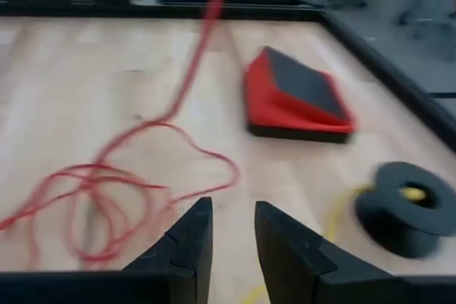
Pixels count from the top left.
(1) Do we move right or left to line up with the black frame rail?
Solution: right
